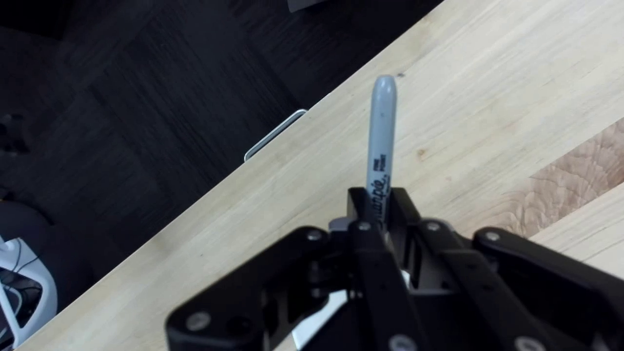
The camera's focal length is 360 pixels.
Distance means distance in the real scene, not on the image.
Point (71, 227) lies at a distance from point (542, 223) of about 164.0 cm.
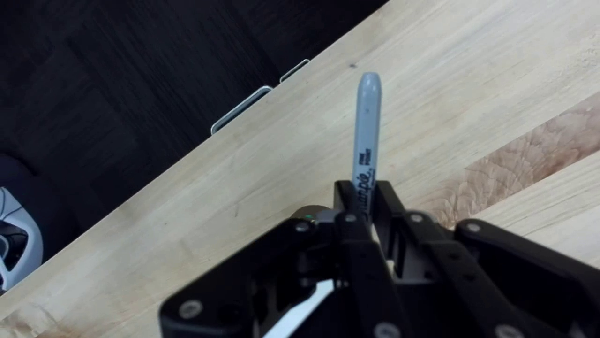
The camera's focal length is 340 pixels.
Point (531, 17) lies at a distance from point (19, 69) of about 169.2 cm.
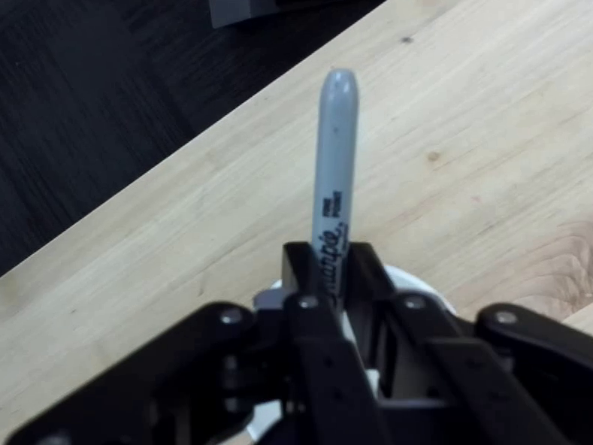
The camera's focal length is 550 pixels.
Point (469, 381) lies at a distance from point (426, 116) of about 23.5 cm.
